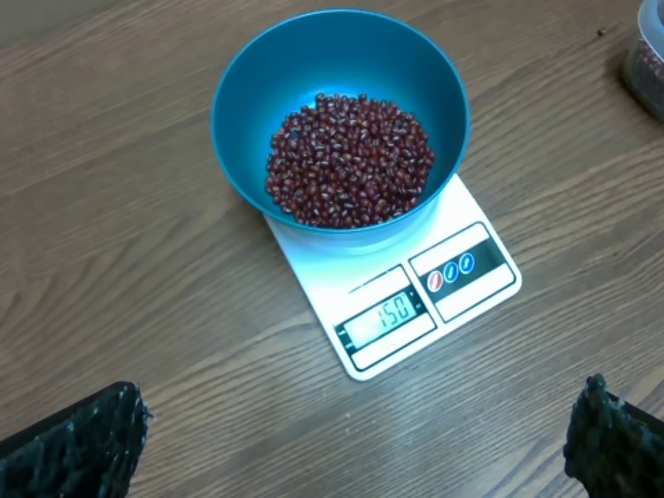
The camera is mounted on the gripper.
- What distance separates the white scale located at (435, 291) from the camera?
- It's roughly 33.6 centimeters from the lens.
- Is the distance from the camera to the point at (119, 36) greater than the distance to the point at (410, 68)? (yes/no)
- yes
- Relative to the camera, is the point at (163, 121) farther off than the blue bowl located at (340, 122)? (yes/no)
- yes
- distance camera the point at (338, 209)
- 32.3 centimeters.
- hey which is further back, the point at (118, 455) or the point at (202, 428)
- The point at (202, 428) is the farther one.
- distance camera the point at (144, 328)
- Estimated at 36.0 centimeters.
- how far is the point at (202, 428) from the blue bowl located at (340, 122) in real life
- I get 24.9 centimeters.
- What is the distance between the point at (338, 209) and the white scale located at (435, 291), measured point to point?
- Roughly 9.6 centimeters in a straight line.
